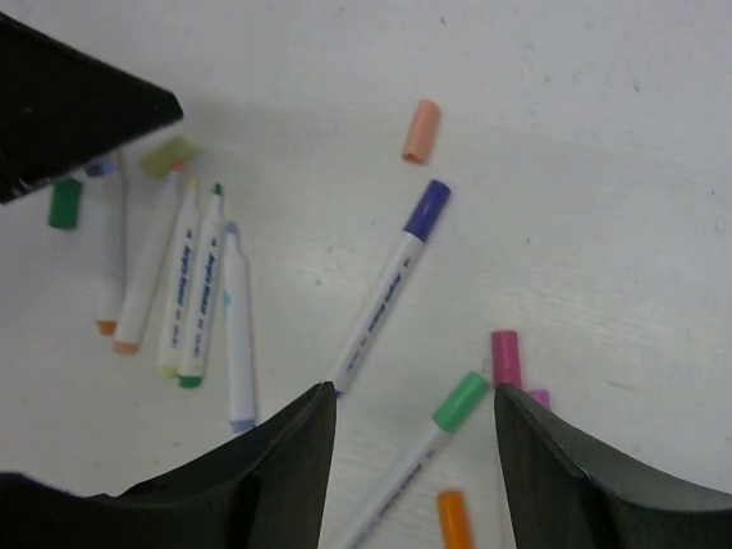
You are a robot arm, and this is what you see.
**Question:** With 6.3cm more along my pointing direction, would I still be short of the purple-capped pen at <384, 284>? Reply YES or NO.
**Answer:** YES

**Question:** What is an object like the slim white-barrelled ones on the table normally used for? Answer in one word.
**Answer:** Drawing

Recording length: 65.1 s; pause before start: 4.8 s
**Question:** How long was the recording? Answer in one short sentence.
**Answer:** The recording was 65.1 s long.

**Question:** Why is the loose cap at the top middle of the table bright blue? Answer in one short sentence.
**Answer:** That loose cap isn't blue; it is a peachy orange.

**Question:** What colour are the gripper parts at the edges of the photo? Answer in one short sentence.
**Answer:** The gripper parts are black.

